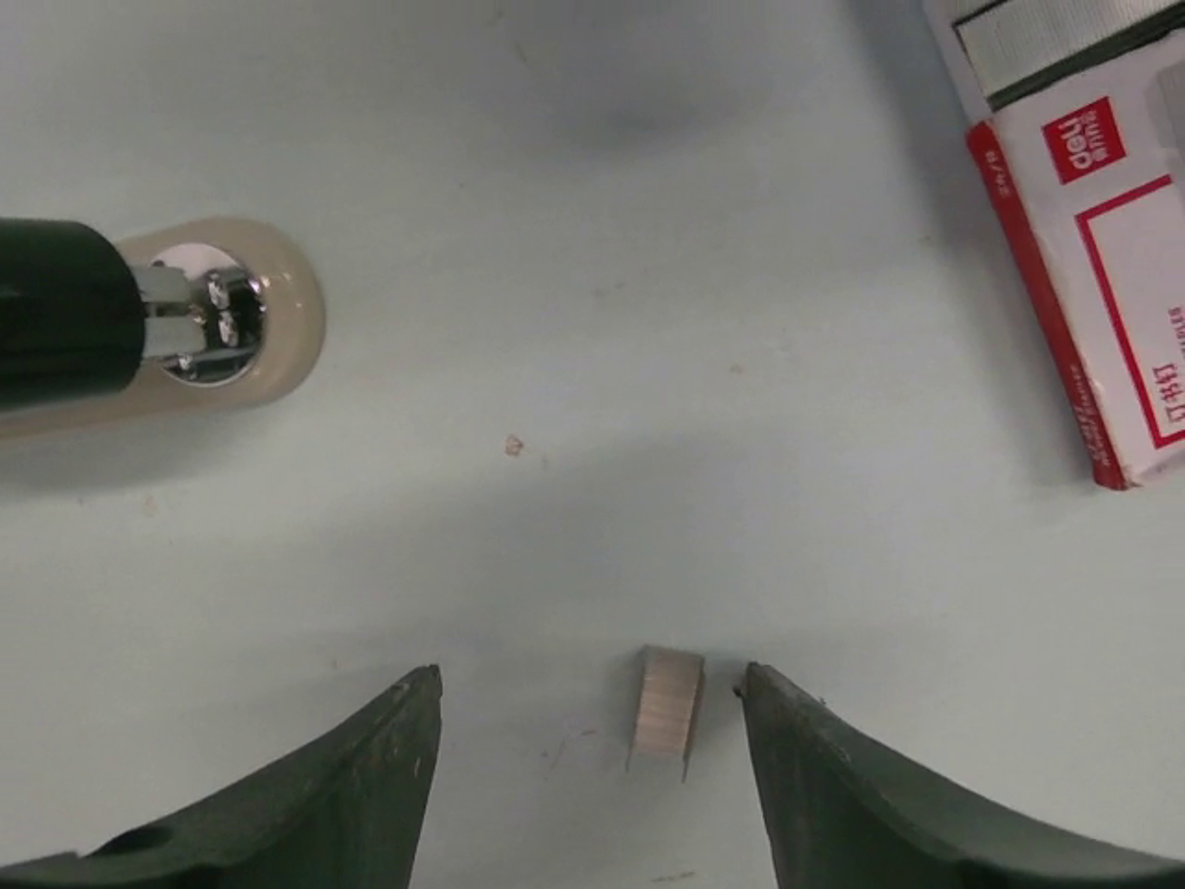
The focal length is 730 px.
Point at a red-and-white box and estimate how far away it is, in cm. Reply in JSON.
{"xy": [1080, 162], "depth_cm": 11.4}
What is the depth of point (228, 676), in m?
0.08
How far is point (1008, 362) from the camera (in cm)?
13.6
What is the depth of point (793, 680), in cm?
11.8
